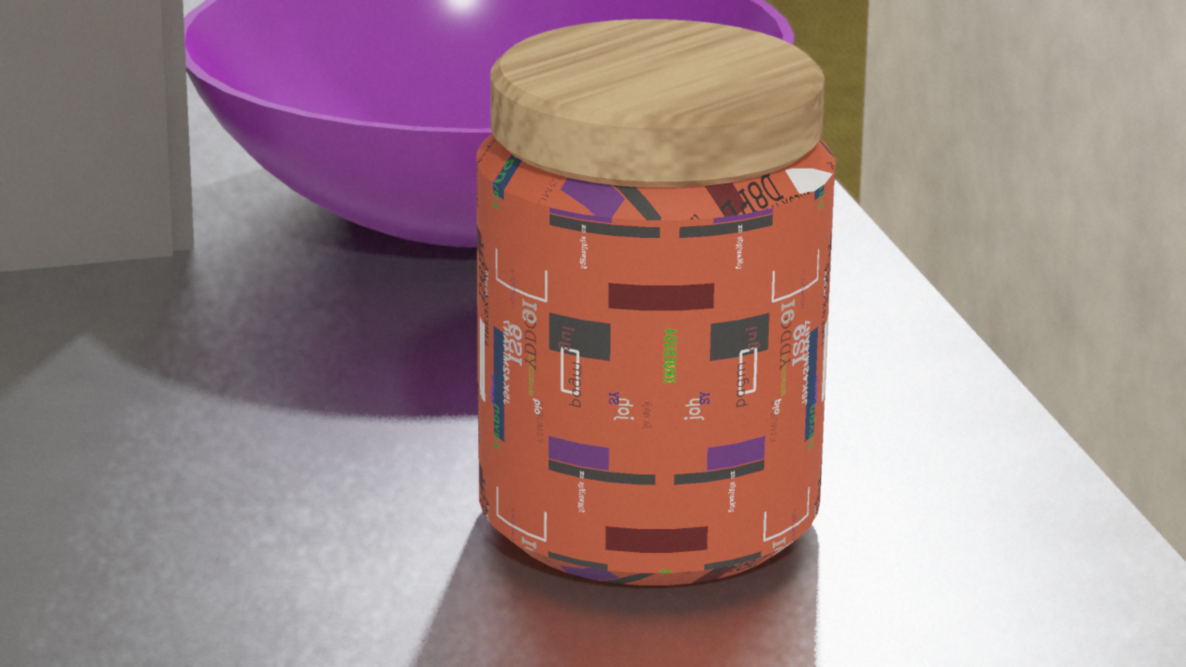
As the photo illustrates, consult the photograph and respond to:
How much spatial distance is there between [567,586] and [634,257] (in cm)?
7.7

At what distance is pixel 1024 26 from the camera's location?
1.377 metres

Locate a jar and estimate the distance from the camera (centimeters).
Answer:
(653, 298), 59.3 centimeters

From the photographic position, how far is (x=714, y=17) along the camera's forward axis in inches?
34.02

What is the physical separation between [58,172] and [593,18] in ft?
0.607

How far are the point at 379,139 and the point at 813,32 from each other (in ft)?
11.139

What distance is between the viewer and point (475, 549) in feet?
2.097

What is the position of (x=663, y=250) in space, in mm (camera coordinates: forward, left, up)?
(589, -14, 16)

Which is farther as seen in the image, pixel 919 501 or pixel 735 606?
pixel 919 501

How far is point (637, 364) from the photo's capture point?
59.9cm

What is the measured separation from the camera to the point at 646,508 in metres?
0.611

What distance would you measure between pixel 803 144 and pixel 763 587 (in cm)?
9.4

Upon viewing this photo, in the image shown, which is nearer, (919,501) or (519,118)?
(519,118)

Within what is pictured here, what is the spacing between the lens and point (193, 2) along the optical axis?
101.3cm

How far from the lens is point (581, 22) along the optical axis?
0.890m

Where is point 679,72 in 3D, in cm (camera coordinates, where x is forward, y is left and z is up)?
(60.9, -1.8, 5.3)

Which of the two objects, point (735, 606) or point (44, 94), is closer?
point (735, 606)

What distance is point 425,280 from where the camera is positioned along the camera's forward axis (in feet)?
2.565
